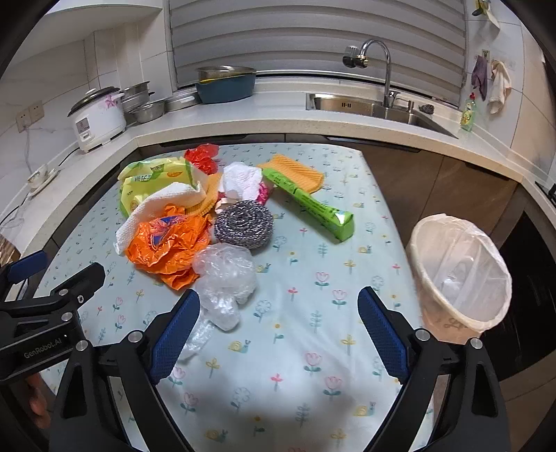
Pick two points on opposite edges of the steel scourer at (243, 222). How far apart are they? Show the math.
Real size ~ 7.7 cm
Edge pixels: (214, 217), (273, 229)
Size in pixels = sqrt((273 - 214)**2 + (229 - 217)**2) = 60 px
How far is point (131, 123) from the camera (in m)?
0.78
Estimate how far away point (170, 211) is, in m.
0.30
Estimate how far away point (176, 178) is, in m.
0.31
